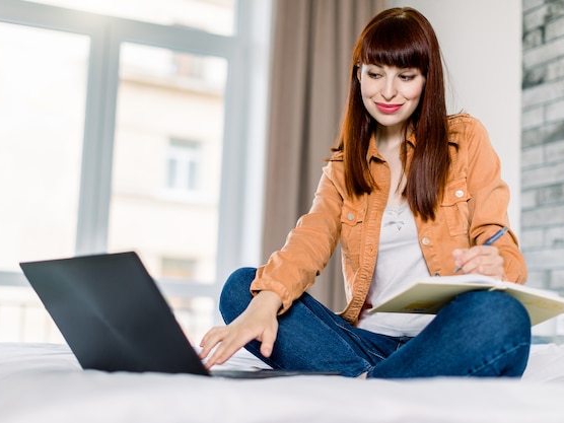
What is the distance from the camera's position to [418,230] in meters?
1.61

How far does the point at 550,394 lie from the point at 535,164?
2.18 metres

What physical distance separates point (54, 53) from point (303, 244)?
2.51 meters

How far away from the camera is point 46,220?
3.60 m

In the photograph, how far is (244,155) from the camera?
3.79 m

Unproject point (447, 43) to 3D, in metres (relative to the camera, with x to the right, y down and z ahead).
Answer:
(0.74, -0.76, 3.50)

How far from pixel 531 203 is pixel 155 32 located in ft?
6.29

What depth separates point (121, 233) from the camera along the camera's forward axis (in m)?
3.84

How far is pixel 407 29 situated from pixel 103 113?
90.3 inches

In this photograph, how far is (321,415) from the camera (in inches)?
29.7

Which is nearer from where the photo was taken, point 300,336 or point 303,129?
point 300,336

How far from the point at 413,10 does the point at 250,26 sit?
7.70 feet

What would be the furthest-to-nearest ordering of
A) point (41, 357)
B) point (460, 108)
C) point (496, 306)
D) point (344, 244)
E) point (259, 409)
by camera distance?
point (460, 108) → point (344, 244) → point (41, 357) → point (496, 306) → point (259, 409)

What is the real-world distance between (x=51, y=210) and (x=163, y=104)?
82cm

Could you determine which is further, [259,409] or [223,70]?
[223,70]

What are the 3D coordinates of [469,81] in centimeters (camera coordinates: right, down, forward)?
(80, -56, 334)

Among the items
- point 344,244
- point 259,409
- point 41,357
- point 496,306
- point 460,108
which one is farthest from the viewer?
point 460,108

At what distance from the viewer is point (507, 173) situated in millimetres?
3045

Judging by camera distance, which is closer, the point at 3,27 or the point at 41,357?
the point at 41,357

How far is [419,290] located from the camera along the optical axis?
111 cm

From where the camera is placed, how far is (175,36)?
12.3ft

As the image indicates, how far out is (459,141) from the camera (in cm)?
165

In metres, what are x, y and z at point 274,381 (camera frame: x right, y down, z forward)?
(-0.01, 0.18, 0.84)
